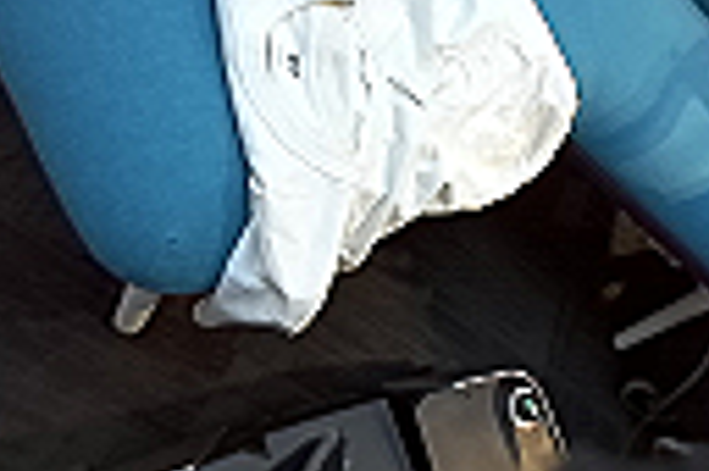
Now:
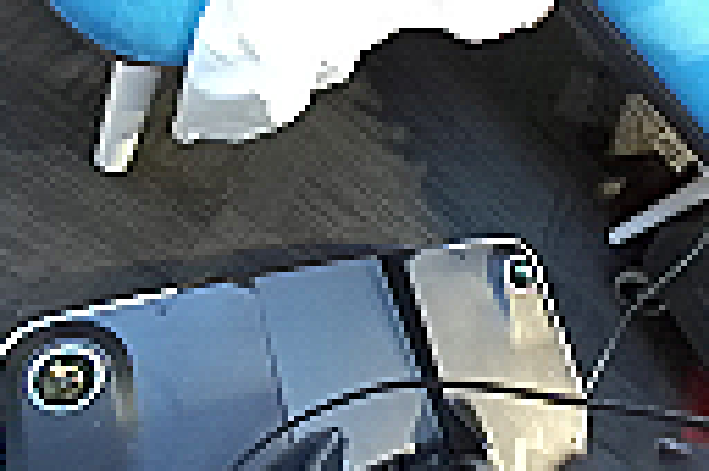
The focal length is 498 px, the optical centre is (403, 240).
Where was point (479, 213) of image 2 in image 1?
[484, 332]
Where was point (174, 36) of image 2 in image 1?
[203, 275]
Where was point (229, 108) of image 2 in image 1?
[251, 321]
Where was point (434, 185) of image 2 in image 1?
[439, 308]
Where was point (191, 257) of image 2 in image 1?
[202, 411]
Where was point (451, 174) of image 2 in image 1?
[455, 296]
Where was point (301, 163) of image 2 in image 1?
hidden
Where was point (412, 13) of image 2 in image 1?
[419, 211]
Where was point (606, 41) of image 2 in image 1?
[600, 184]
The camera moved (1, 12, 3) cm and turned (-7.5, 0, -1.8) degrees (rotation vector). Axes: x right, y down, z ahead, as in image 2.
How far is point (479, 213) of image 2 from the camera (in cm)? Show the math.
In image 1: (484, 332)
Lens distortion: small
Corrected for the turn = (484, 332) rotated by (7.5, 0, 1.8) degrees = (481, 268)
Parallax in y = 268 − 213 = 55 px
Pixels from centre = 268 − 240 = 28 px
Depth = (focal length × move down − pixels from centre × move ahead) ÷ parallax = (498 × 12 − 28 × 3) ÷ 55 = (5976 − 84) ÷ 55 = 5892 ÷ 55 = 107.1 cm
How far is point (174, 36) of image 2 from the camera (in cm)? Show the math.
In image 1: (203, 275)
Lens distortion: small
Corrected for the turn = (203, 275) rotated by (7.5, 0, 1.8) degrees = (203, 203)
Parallax in y = 203 − 36 = 167 px
Pixels from centre = 203 − 240 = -37 px
Depth = (focal length × move down − pixels from centre × move ahead) ÷ parallax = (498 × 12 − (-37) × 3) ÷ 167 = (5976 − (-111)) ÷ 167 = 6087 ÷ 167 = 36.4 cm
